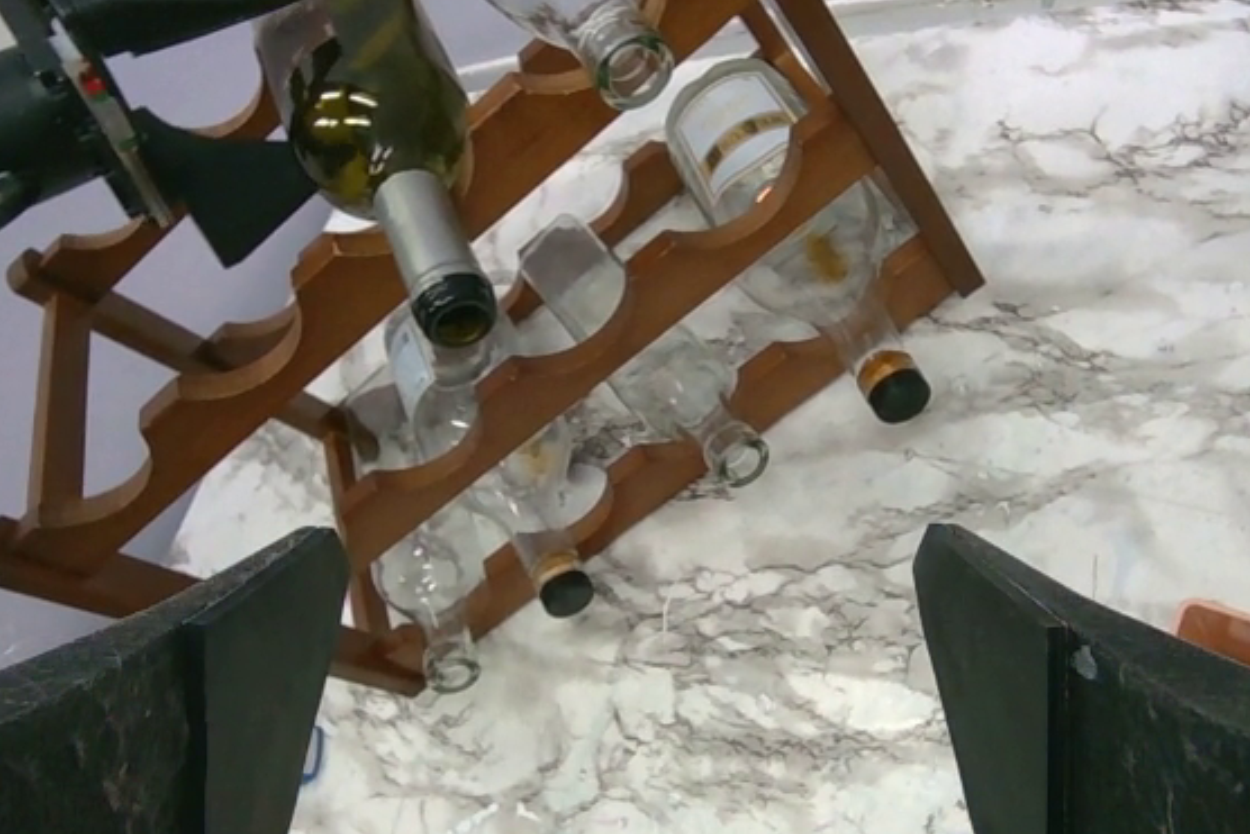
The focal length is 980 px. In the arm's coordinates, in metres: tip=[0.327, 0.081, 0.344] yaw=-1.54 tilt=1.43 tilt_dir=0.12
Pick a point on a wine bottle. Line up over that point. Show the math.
Wine bottle: at (367, 93)
Spot straight below the gripper: (1087, 823)
Error right in the image ≈ -0.157 m
Error up in the image ≈ 0.239 m
Image right, in the arm's axes = (cos(yaw), sin(yaw)) = (cos(-1.54), sin(-1.54)) = (0.031, -1.000)
Image up, in the arm's axes = (-sin(yaw), cos(yaw)) = (1.000, 0.031)
Move = error right * image right + error up * image up = -0.157 * (0.031, -1.000) + 0.239 * (1.000, 0.031) = (0.234, 0.164) m
New position = tip + move = (0.327, 0.081) + (0.234, 0.164) = (0.561, 0.245) m
Distance to move = sqrt(0.234^2 + 0.164^2) = 0.286 m
Lined up before the move (within 0.02 m)? 0.286 >= 0.02, so no
